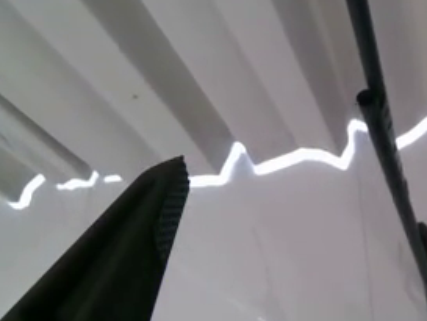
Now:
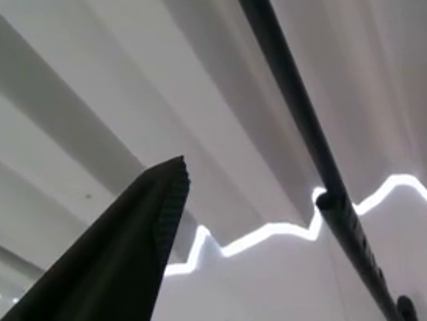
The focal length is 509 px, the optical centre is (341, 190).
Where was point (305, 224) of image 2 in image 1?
[338, 152]
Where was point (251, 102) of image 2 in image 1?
[303, 19]
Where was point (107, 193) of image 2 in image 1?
[154, 96]
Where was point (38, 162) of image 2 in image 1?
[96, 52]
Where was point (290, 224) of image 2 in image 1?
[323, 151]
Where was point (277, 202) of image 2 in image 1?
[314, 129]
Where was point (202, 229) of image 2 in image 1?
[238, 145]
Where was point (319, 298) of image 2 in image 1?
[343, 220]
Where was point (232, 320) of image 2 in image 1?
[258, 230]
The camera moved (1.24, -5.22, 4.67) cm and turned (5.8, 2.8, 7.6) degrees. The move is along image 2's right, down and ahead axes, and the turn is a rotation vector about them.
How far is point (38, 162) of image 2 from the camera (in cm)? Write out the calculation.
Match in image 1: (96, 52)
Lens distortion: small
Corrected for the turn = (96, 52) rotated by (-5.8, -2.8, -7.6) degrees = (57, 138)
Disparity in y = 138 - 162 = -24 px
Pixels from centre = 138 - 190 = -52 px
Depth = (focal length × move down - pixels from centre × move ahead) / disparity = (509 × (-5.22) - (-52) × 4.67) / (-24) = (-2656.98 - (-242.84)) / (-24) = -2414.14 / (-24) = 100.6 cm
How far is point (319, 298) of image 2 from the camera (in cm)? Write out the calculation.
Match in image 1: (343, 220)
Lens distortion: small
Corrected for the turn = (343, 220) rotated by (-5.8, -2.8, -7.6) degrees = (325, 273)
Disparity in y = 273 - 298 = -25 px
Pixels from centre = 273 - 190 = 83 px
Depth = (focal length × move down - pixels from centre × move ahead) / disparity = (509 × (-5.22) - 83 × 4.67) / (-25) = (-2656.98 - 387.61) / (-25) = -3044.59 / (-25) = 121.8 cm
